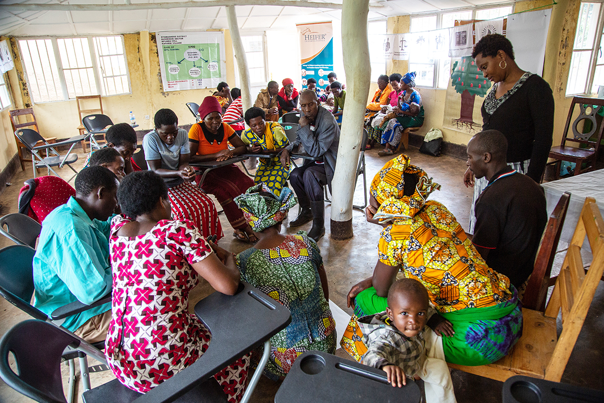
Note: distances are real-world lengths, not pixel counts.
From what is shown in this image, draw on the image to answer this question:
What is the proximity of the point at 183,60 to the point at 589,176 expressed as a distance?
9150 millimetres

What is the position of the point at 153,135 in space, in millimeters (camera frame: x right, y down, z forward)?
(-1354, -600, 3439)

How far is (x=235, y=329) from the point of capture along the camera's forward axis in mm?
1365

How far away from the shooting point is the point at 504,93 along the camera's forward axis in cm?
259

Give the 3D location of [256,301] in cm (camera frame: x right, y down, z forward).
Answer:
(-18, 40, 149)

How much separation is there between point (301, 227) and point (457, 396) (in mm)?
2494

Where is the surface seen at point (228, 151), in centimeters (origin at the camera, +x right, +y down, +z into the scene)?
(-73, -50, 376)

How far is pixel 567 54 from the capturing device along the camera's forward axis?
15.8ft

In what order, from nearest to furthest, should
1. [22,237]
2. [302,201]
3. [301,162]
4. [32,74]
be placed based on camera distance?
[22,237] < [302,201] < [301,162] < [32,74]

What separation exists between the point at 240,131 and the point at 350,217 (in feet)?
8.26

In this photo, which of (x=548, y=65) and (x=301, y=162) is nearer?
(x=548, y=65)

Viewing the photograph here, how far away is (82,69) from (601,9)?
9.73 meters

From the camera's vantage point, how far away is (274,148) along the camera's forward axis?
4.01 meters

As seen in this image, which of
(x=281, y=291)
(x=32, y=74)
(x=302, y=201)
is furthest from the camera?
(x=32, y=74)

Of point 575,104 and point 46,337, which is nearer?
point 46,337

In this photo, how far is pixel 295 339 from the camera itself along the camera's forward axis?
1898mm

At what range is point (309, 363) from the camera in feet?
3.89

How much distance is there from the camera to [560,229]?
5.77 feet

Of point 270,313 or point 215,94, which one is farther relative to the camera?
point 215,94

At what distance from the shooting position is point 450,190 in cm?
504

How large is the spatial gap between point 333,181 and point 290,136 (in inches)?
50.7

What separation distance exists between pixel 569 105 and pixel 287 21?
732 cm

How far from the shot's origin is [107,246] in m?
2.06
